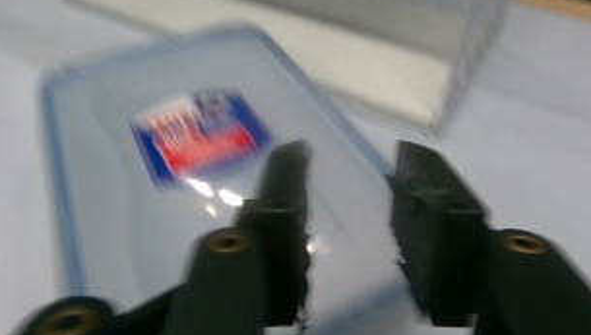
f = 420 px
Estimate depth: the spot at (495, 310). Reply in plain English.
The z-distance from the camera to the spot at (495, 310) is 0.060 metres.
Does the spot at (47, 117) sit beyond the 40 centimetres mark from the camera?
no
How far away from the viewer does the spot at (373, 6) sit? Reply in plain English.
From the lens, the spot at (373, 6) is about 0.386 metres away.
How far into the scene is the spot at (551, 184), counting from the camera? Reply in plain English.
The spot at (551, 184) appears at a camera distance of 0.250 metres.
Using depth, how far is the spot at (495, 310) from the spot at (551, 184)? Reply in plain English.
The segment joining the spot at (495, 310) and the spot at (551, 184) has a length of 0.228 metres.
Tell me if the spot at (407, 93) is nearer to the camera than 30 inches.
yes
